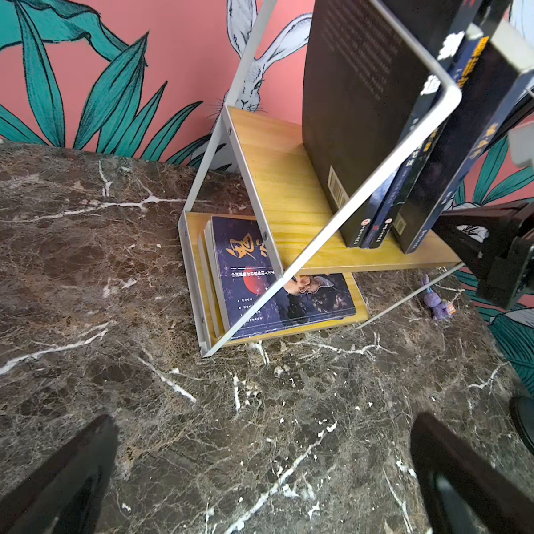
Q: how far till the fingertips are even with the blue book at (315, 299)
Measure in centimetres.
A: Something like 29.3 centimetres.
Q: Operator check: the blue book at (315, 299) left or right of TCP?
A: It's right for the blue book at (315, 299).
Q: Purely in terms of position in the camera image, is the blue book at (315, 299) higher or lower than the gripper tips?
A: In the camera image, the blue book at (315, 299) appears higher than the gripper tips.
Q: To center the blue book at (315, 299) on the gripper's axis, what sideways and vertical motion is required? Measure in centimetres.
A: Shift 7.6 centimetres right and 15.1 centimetres down.
